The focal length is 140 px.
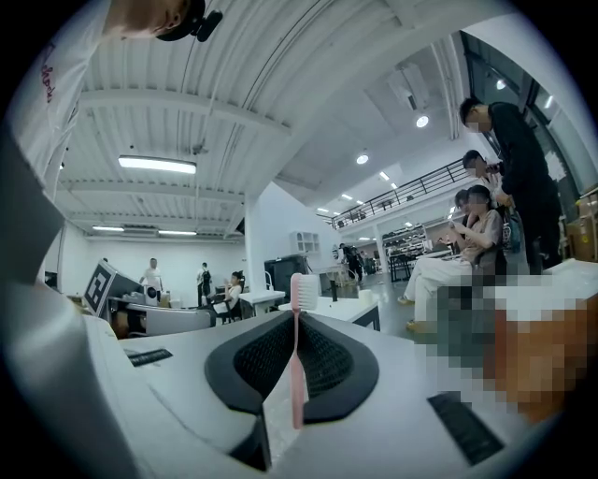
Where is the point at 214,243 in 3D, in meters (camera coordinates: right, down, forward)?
(-3.196, 0.218, 4.815)

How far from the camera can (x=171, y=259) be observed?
12.519 feet

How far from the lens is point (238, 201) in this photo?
2863 millimetres

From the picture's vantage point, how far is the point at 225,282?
7.778 ft

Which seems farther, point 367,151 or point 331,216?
point 331,216

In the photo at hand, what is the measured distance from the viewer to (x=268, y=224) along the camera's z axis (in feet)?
11.832

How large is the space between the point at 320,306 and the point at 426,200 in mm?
6166

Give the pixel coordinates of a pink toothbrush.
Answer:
[296,374]

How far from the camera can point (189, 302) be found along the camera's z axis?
3.826 meters

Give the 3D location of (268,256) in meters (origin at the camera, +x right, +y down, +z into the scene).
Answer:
(-0.750, 0.455, 3.327)

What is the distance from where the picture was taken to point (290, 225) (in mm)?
4049

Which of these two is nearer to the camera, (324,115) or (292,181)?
(324,115)

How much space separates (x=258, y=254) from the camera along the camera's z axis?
2460 millimetres

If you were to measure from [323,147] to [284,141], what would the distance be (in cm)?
469.0

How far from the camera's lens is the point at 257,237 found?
8.351 ft

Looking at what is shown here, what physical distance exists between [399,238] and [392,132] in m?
4.502

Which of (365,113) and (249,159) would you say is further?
(365,113)

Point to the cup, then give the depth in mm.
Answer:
(365, 296), 810 mm

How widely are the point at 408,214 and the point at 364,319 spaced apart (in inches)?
250.99
